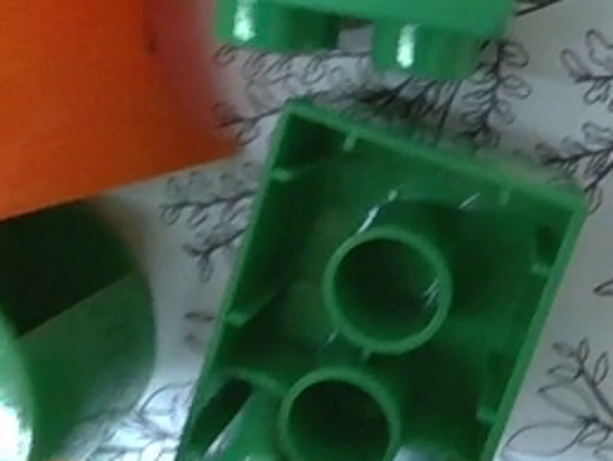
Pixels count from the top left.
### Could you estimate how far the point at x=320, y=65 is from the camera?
Around 11.4 cm.

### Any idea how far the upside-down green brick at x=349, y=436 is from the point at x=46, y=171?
Around 4.3 cm.

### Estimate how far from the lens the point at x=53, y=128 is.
Around 9.2 cm.

